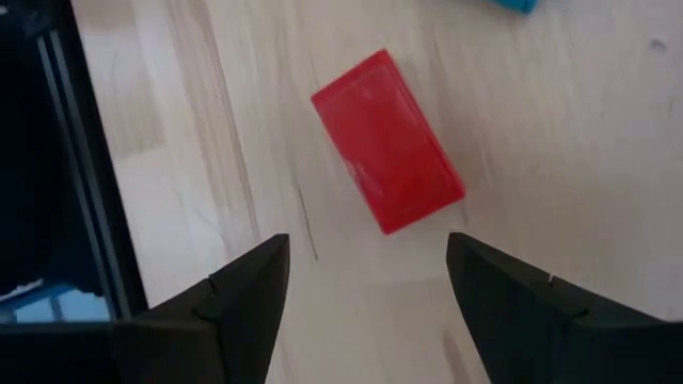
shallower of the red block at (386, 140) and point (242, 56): The red block at (386, 140)
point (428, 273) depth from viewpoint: 144 millimeters
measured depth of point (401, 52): 138 millimeters
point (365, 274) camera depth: 154 millimeters
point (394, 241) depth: 148 millimeters
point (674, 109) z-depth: 110 millimeters
